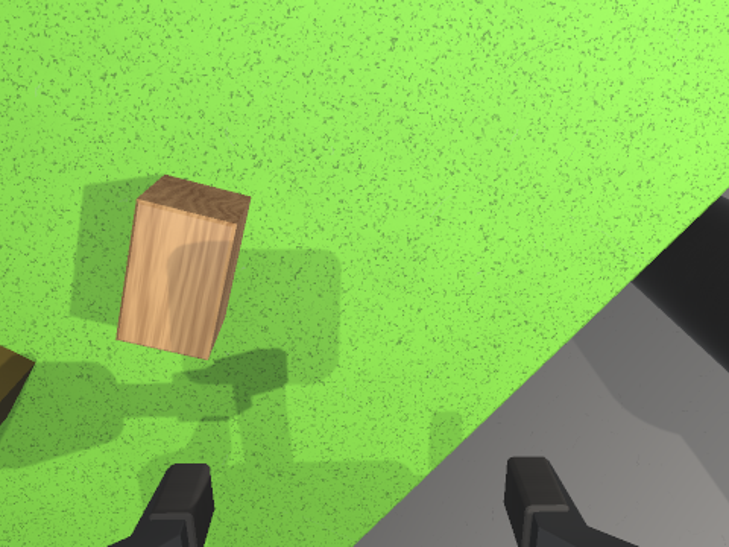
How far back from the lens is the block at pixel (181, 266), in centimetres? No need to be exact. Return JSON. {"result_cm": 22}
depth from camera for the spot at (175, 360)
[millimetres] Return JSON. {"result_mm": 275}
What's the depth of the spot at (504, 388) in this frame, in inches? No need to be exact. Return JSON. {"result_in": 11}
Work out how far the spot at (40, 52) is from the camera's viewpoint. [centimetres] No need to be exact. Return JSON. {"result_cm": 23}
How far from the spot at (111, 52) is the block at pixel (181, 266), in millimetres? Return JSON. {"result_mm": 83}
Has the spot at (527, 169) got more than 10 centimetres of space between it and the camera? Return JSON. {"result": true}
